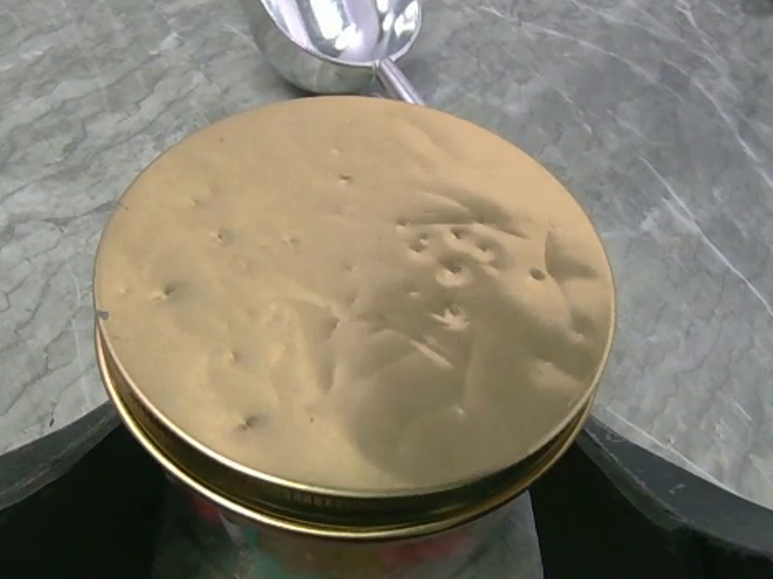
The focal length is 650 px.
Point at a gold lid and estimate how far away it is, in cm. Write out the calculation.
Location: (355, 297)
Endpoints: (94, 298), (613, 298)
Span in pixels = 613 - 94 = 519 px
Actual span ≈ 7.8 cm
Distance from the camera = focal length × actual span / span in pixels = 650 × 7.8 / 519 = 9.8 cm
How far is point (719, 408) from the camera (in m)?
0.175
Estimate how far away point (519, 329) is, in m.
0.096
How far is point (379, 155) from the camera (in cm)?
11.7
